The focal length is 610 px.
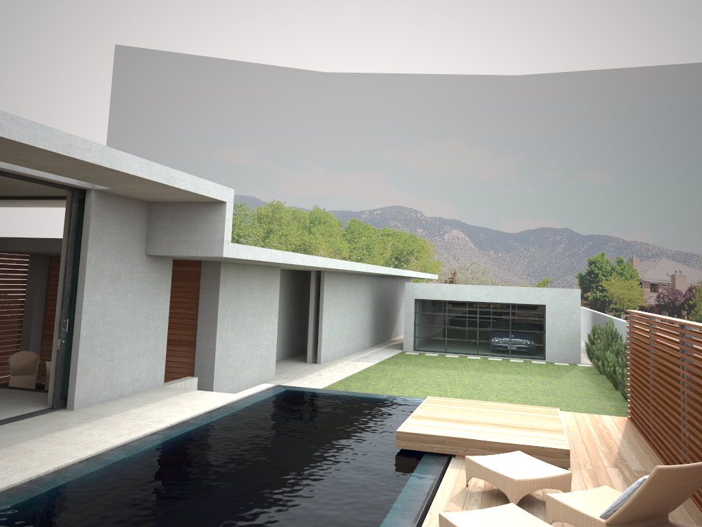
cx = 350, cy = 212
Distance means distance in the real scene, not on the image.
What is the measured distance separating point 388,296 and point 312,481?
2284 cm

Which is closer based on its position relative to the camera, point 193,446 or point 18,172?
point 193,446

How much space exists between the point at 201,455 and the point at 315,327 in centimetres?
1315

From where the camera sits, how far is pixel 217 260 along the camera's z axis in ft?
40.7

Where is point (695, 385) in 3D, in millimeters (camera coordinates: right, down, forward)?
(3417, 1711, 6009)

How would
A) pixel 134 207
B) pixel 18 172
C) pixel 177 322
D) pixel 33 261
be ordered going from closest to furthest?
pixel 18 172 → pixel 134 207 → pixel 177 322 → pixel 33 261

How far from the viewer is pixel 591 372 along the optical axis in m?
20.2

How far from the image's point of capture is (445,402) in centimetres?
931

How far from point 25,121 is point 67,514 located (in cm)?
369

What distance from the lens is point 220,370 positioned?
13064 millimetres

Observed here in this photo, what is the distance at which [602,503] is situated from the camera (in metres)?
5.06

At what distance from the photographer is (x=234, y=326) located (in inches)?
539

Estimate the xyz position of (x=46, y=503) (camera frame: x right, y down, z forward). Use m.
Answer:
(-2.67, 2.55, 5.31)

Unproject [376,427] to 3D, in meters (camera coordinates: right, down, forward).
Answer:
(0.36, 3.03, 8.55)

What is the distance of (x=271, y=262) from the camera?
12338 millimetres

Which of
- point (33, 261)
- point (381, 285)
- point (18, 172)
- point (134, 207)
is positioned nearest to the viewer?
point (18, 172)

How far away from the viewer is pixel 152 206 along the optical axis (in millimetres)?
10535

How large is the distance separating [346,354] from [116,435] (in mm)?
15075

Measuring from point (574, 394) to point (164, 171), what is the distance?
12208 millimetres

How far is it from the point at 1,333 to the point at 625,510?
1381 cm

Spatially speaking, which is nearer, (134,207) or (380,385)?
(134,207)

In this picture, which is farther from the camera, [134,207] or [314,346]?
[314,346]

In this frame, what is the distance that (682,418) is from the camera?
21.2ft
